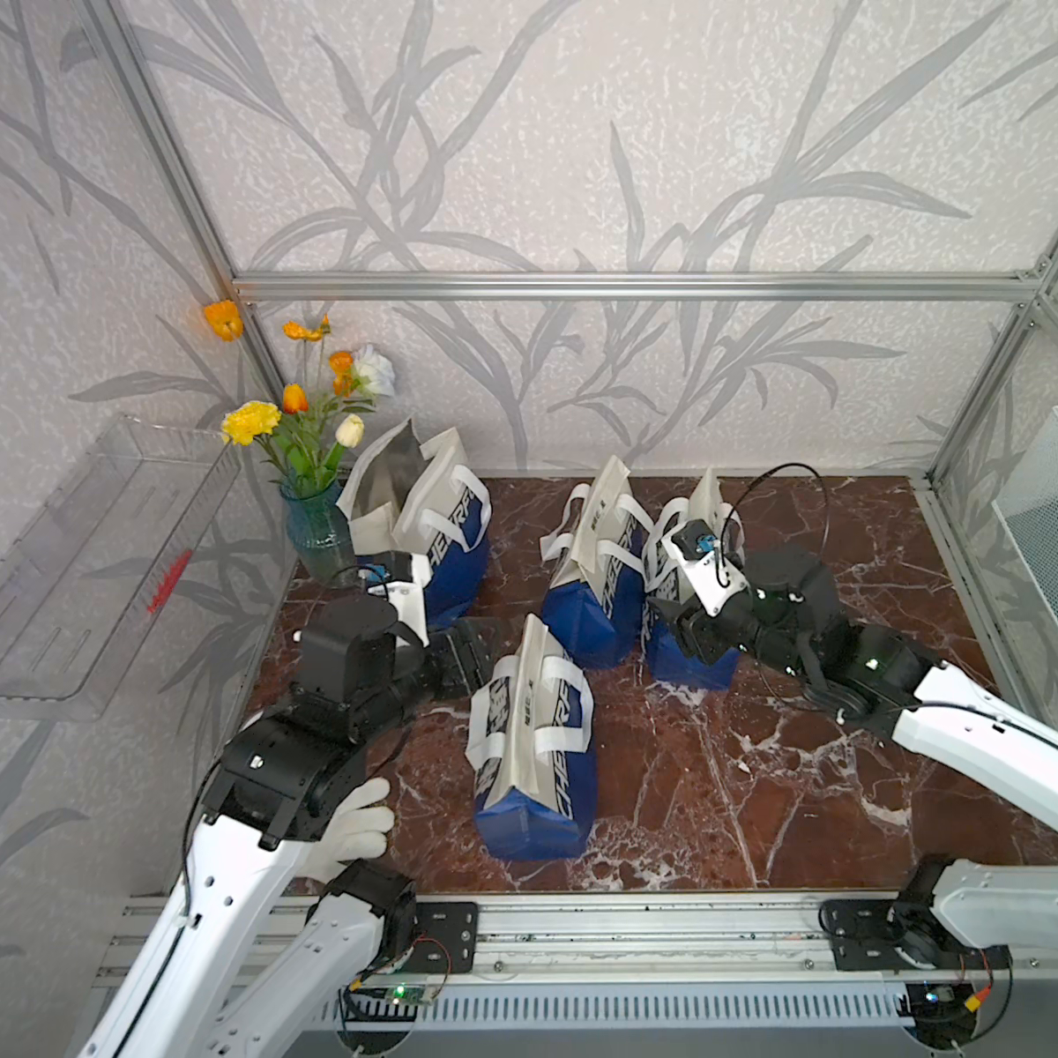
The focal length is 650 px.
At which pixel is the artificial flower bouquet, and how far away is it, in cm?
(304, 437), 93.2 cm
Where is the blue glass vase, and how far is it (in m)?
(318, 528), 0.989 m
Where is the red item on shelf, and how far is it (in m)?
(167, 584), 0.684 m
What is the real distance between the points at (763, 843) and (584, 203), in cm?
88.0
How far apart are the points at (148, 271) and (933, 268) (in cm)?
107.9
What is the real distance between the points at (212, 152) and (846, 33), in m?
0.79
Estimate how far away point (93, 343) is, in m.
0.73
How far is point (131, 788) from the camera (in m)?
0.79
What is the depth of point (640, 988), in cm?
72.6
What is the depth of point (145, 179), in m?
0.81
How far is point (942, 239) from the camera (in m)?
0.94
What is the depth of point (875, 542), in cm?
113.7
